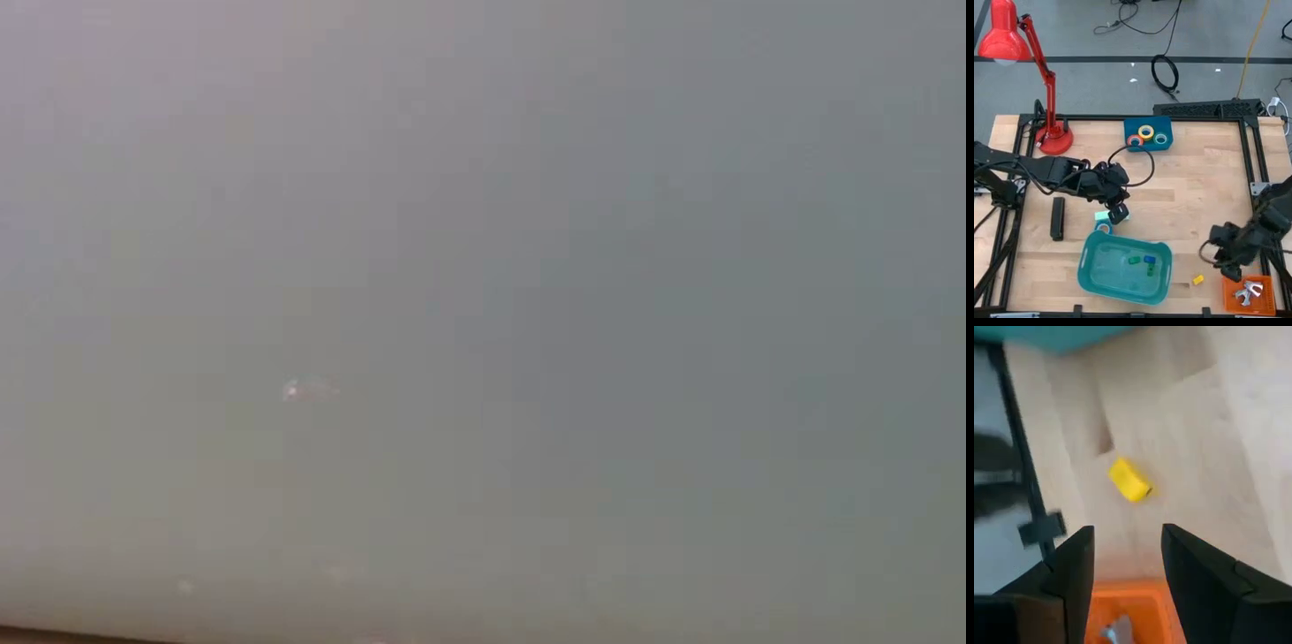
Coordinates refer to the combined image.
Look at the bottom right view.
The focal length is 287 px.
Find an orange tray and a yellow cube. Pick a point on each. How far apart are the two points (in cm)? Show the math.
Orange tray: pixel (1135, 600), depth: about 24.8 cm
Yellow cube: pixel (1130, 480), depth: about 22.1 cm
Difference across the image: about 10.4 cm
Depth difference = 24.8 - 22.1 = 2.7 cm
Straight-line distance = sqrt(difference across the image^2 + depth difference^2) = sqrt(10.4^2 + 2.7^2) = 10.7 cm
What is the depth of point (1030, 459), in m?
0.295
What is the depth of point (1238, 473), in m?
0.201
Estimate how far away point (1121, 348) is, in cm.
23.8
